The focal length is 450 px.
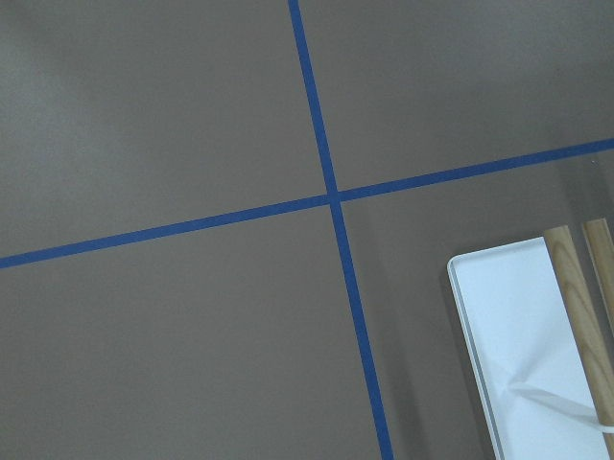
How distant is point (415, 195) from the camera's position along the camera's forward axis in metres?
0.41

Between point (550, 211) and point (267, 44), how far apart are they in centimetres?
31.1

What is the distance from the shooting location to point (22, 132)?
434 mm

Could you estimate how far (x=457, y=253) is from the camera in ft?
1.32

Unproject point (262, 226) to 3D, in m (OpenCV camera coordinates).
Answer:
(-0.042, -0.006, 0.412)

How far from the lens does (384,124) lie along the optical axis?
1.389 feet

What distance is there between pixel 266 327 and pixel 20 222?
0.25 m

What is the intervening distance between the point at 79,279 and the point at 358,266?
10.09 inches

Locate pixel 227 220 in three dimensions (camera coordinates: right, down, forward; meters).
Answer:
(-0.074, -0.011, 0.414)

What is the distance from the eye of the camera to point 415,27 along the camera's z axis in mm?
438

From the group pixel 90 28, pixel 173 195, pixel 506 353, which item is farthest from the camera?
pixel 90 28

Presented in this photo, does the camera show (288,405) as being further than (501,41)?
No

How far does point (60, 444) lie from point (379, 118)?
410mm

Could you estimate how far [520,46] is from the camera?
431mm

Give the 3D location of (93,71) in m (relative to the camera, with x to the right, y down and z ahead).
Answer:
(-0.212, -0.160, 0.442)

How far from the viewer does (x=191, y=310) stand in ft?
1.32

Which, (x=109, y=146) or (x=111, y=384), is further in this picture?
(x=109, y=146)

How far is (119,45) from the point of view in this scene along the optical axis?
0.45 metres

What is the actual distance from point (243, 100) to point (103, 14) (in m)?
0.17

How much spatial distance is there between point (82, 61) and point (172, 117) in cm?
11.2

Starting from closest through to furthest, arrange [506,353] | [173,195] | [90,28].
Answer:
[506,353] → [173,195] → [90,28]

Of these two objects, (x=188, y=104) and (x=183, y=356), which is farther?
(x=188, y=104)

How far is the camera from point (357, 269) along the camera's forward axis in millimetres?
403
